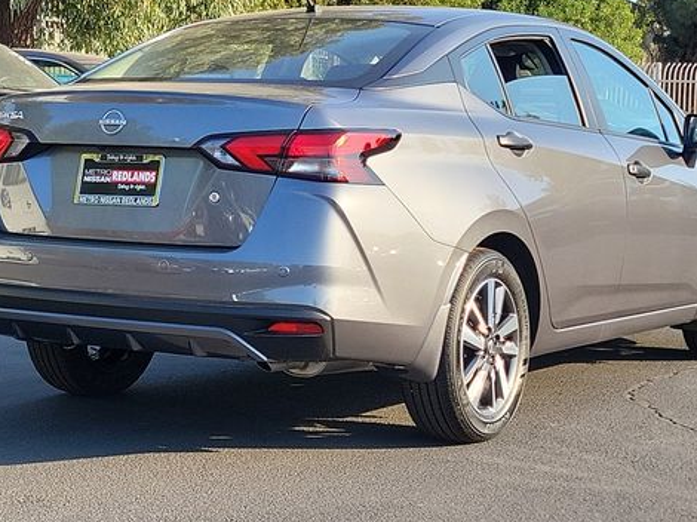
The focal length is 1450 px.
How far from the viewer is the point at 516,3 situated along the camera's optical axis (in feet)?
162

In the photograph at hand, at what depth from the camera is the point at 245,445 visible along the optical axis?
18.0ft

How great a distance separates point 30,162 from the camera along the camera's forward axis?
17.4ft

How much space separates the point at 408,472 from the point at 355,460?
0.83ft

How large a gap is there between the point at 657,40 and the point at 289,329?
45369mm

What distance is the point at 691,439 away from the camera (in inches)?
224

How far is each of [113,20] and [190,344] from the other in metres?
18.2

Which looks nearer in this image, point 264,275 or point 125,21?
point 264,275

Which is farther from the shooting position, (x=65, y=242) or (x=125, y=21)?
(x=125, y=21)

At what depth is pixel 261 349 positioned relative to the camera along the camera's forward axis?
486 cm

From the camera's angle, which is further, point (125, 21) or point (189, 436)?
point (125, 21)

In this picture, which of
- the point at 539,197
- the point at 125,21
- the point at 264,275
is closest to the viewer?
the point at 264,275

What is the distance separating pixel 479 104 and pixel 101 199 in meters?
1.53

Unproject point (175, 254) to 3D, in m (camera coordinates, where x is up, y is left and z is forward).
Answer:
(0.02, 0.59, 4.91)

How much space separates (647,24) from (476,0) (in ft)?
25.3

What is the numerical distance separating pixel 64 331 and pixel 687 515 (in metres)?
2.22

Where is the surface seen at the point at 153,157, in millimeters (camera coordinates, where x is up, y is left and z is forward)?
(357, 675, 5005)

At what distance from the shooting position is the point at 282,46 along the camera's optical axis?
5751 mm

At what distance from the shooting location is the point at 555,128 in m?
6.06

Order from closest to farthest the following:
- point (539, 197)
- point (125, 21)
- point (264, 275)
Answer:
point (264, 275), point (539, 197), point (125, 21)

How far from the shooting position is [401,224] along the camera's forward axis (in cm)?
499

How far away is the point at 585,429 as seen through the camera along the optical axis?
19.2ft

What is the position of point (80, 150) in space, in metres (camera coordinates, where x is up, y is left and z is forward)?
(0.40, 0.96, 5.17)
